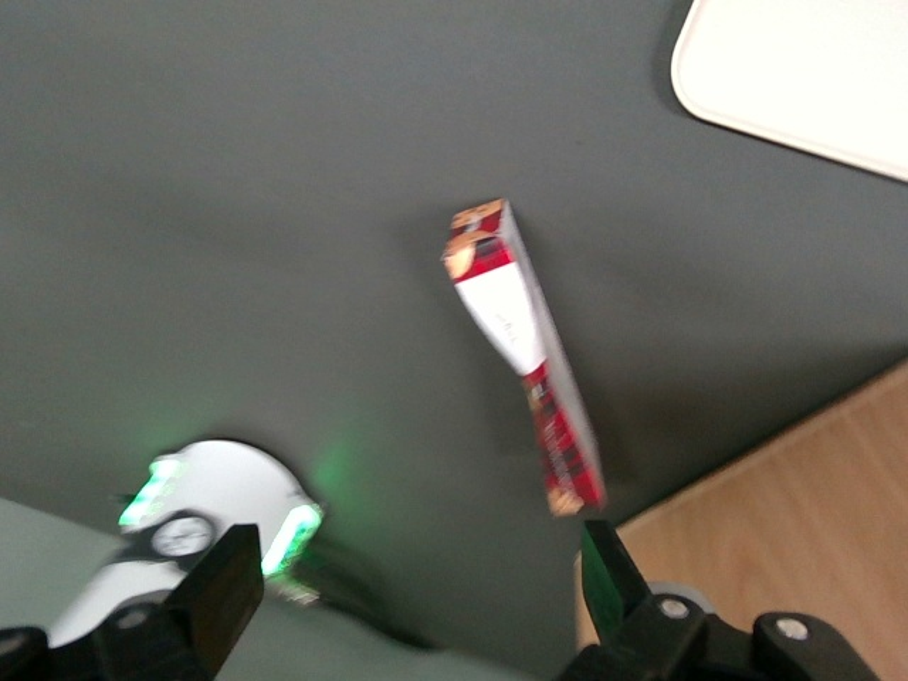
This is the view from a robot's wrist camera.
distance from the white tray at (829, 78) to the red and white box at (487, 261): 0.23 m
